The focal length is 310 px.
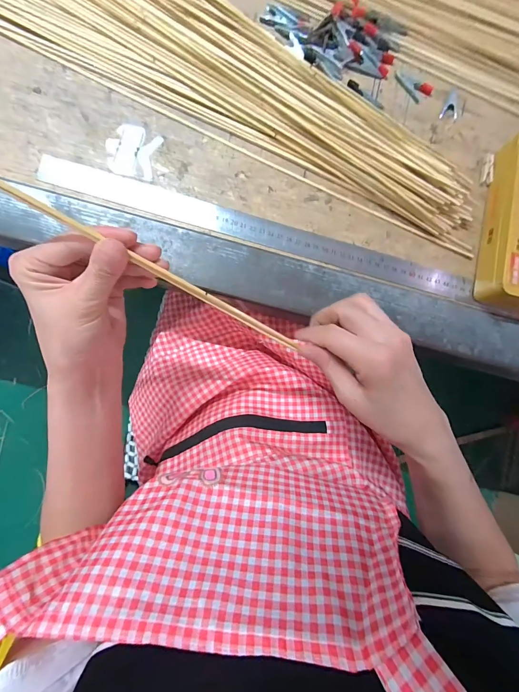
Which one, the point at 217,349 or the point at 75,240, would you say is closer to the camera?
the point at 75,240

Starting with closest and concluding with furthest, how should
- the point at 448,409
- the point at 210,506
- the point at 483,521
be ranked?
1. the point at 210,506
2. the point at 483,521
3. the point at 448,409

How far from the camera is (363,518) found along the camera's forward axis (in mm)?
239

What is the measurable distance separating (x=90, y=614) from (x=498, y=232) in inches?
18.30

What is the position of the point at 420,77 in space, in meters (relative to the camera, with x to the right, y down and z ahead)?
(0.184, -0.307, 0.353)

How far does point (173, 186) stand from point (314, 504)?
331mm

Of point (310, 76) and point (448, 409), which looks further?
point (448, 409)

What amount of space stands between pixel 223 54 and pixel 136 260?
0.889 ft

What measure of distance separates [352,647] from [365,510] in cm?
9.3

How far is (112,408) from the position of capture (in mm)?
284

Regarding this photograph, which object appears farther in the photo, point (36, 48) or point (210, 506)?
point (36, 48)

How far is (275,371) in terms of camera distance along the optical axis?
36.8 centimetres

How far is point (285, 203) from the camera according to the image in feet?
1.09

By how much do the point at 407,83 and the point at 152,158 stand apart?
0.983ft

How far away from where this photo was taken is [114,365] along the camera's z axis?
10.40 inches

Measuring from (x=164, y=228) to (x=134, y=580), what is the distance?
0.968 ft

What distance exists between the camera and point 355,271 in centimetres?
33.1

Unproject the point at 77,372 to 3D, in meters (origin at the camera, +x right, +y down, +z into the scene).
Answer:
(-0.136, 0.020, 0.231)

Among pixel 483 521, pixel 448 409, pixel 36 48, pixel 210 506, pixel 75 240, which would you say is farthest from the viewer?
pixel 448 409

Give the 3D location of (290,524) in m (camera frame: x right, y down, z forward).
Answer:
(0.023, 0.133, 0.230)

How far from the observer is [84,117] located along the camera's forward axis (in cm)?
32.0

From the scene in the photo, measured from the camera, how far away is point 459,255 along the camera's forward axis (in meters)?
0.35

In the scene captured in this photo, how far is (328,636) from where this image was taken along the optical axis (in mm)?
171
